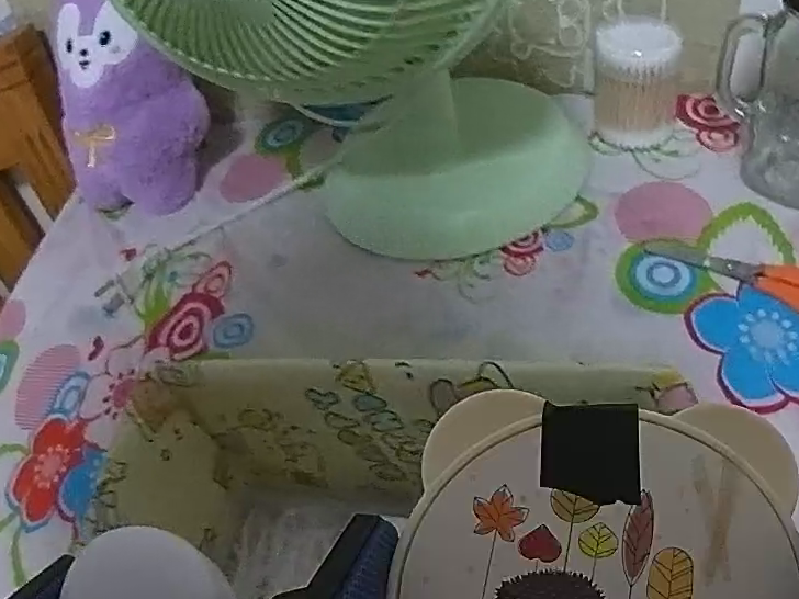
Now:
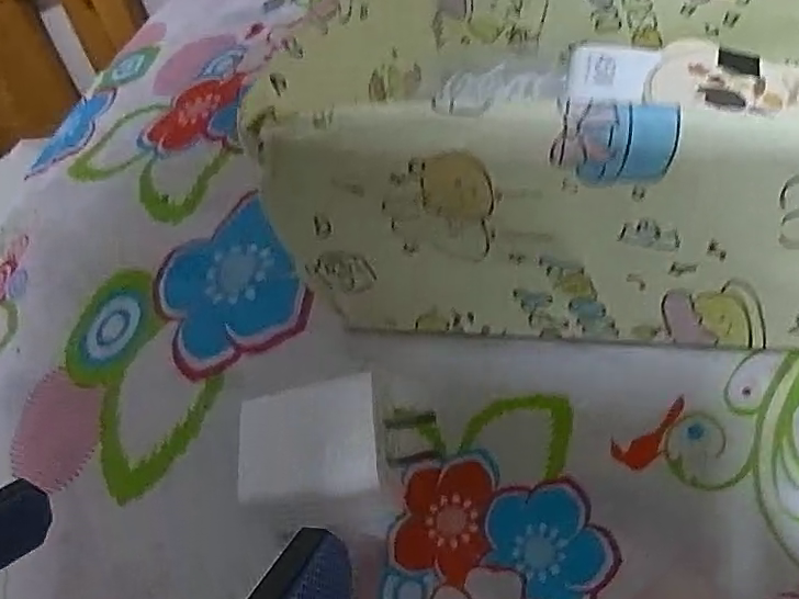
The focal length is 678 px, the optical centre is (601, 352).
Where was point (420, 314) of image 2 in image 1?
out of view
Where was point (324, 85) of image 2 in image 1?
out of view
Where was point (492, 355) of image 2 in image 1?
out of view
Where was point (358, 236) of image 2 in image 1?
out of view
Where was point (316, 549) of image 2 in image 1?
on the gripper
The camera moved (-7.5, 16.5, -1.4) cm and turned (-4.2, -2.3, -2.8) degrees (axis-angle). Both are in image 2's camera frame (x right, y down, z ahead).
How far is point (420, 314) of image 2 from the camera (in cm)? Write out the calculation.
Match in image 1: out of view, so can't triangulate
Estimated depth: about 21.3 cm
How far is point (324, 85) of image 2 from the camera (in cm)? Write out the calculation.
Match in image 1: out of view, so can't triangulate
Estimated depth: about 18.3 cm
